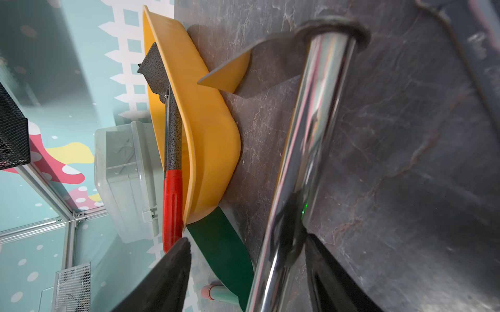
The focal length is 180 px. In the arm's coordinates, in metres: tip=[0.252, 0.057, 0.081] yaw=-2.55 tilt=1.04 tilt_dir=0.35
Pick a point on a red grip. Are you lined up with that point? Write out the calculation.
Red grip: at (172, 183)
Going straight down, the gripper lands at: (263, 242)
Error right in the image ≈ -0.201 m
Error up in the image ≈ -0.041 m (measured in the arm's xy plane; from this camera angle, the point appears above the landing spot)
Image right, in the arm's axes = (cos(yaw), sin(yaw)) = (cos(-2.55), sin(-2.55)) = (-0.830, -0.558)
Image up, in the arm's axes = (-sin(yaw), cos(yaw)) = (0.558, -0.830)
Move = error right · image right + error up · image up = -0.201 · (-0.830, -0.558) + (-0.041) · (0.558, -0.830) = (0.144, 0.146) m
New position = tip + move = (0.252, 0.057) + (0.144, 0.146) = (0.396, 0.203) m
Length of the move = √(0.144² + 0.146²) = 0.205 m
Lined up (within 0.02 m)? 0.205 ≥ 0.02, so no
